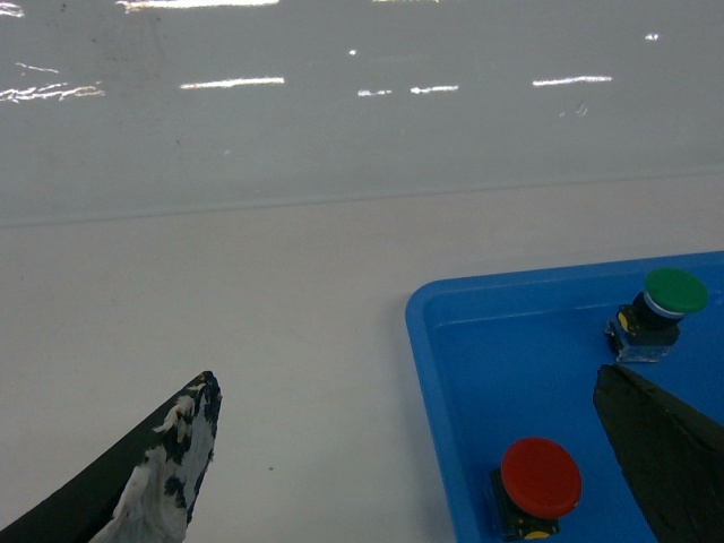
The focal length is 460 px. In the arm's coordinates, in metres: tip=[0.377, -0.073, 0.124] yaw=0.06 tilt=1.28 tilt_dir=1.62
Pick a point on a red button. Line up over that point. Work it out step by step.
Red button: at (539, 472)
Going straight down, the gripper lands: below the picture
Gap right in the picture ≈ 0.072 m
Gap up in the picture ≈ 0.035 m
Picture right, in the arm's axes = (cos(yaw), sin(yaw)) = (cos(0.06), sin(0.06)) = (0.998, 0.060)
Picture up, in the arm's axes = (-sin(yaw), cos(yaw)) = (-0.060, 0.998)
Move = gap right × picture right + gap up × picture up = 0.072 × (0.998, 0.060) + 0.035 × (-0.060, 0.998) = (0.070, 0.039) m
Target = tip + move = (0.377, -0.073) + (0.070, 0.039) = (0.447, -0.034) m
Length of the move = √(0.070² + 0.039²) = 0.080 m
Lined up to begin with (within 0.02 m)? 0.080 ≥ 0.02, so no
